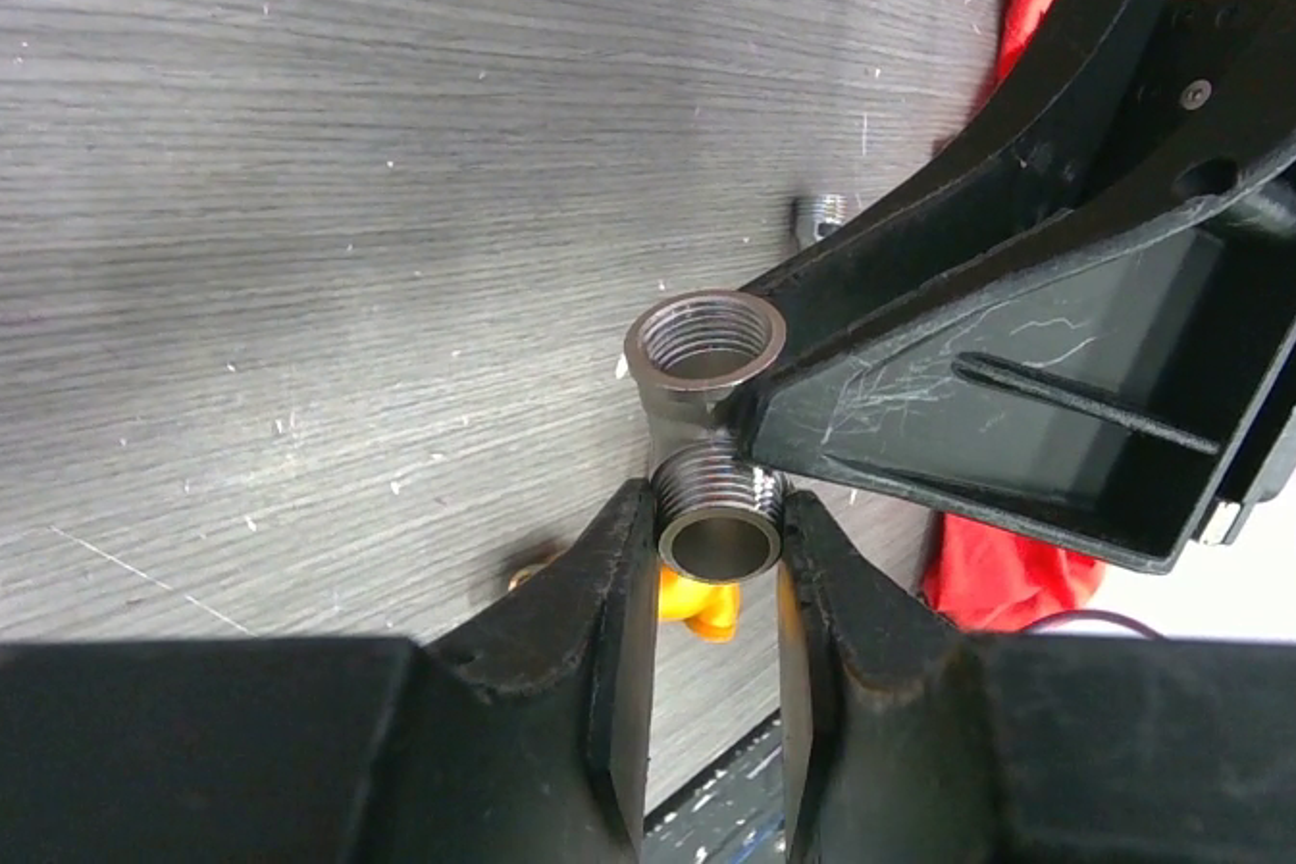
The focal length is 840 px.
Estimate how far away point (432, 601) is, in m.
0.225
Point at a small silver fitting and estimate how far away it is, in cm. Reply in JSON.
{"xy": [703, 343], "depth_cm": 14.1}
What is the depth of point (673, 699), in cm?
32.8
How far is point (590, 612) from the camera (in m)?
0.088
